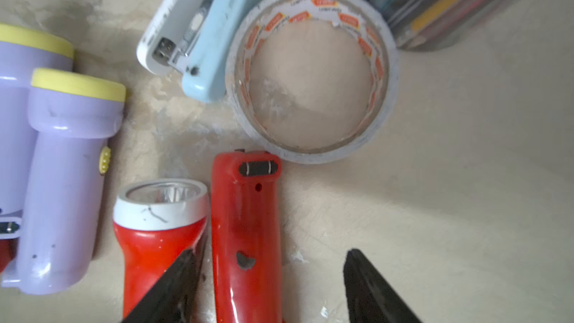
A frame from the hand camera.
For the tape roll at (302, 2) to reach the red flashlight at (247, 261), which vertical direction in the image does it need to move?
Answer: Down.
At a 0.19 m opening, is the tape roll at (302, 2) narrow enough for the gripper fingers? Return a boolean.
Answer: True
